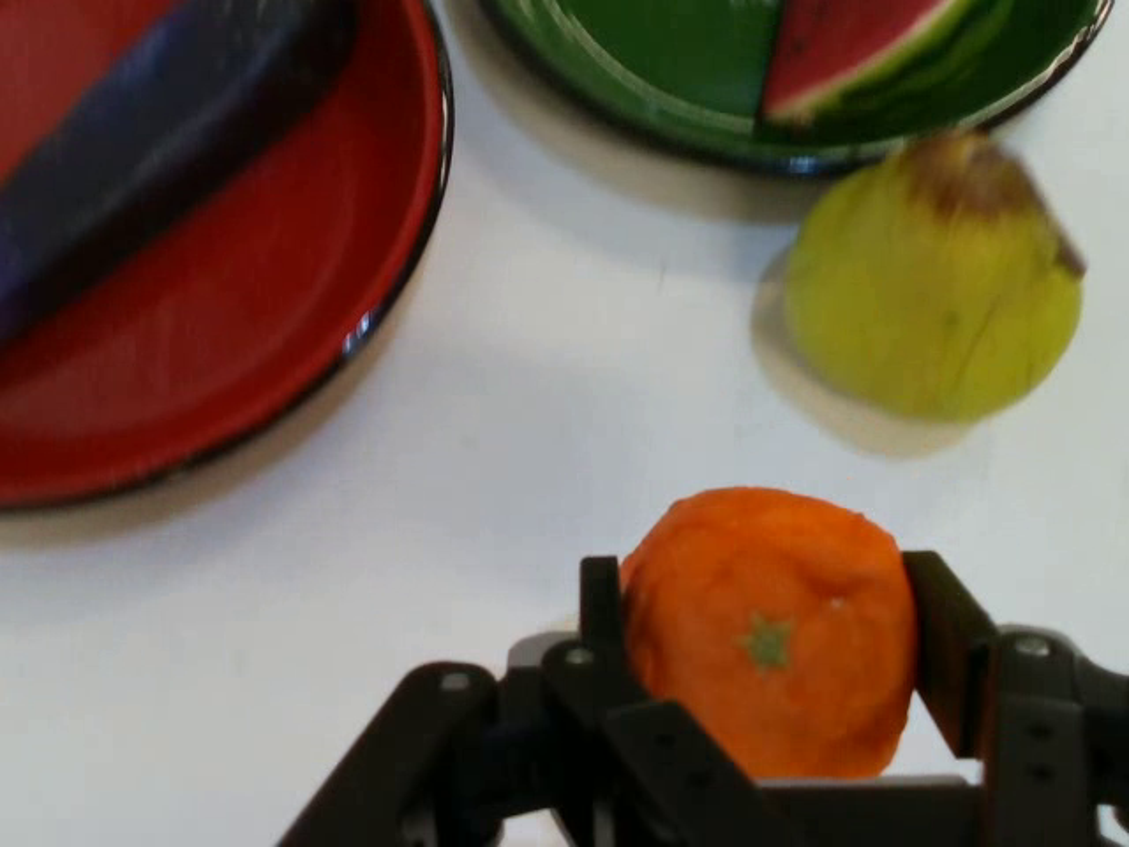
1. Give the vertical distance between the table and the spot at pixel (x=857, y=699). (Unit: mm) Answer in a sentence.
Relative to the table, the height of the spot at pixel (x=857, y=699) is 155 millimetres.
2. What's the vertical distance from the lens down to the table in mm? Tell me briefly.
The camera is 315 millimetres above the table.
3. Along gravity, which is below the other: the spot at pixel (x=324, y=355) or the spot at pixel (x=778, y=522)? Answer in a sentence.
Of the spot at pixel (x=324, y=355) and the spot at pixel (x=778, y=522), the spot at pixel (x=324, y=355) is lower.
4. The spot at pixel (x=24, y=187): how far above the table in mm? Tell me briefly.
The spot at pixel (x=24, y=187) is 38 millimetres above the table.
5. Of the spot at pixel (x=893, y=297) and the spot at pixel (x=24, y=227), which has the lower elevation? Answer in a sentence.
Of the spot at pixel (x=893, y=297) and the spot at pixel (x=24, y=227), the spot at pixel (x=24, y=227) is lower.
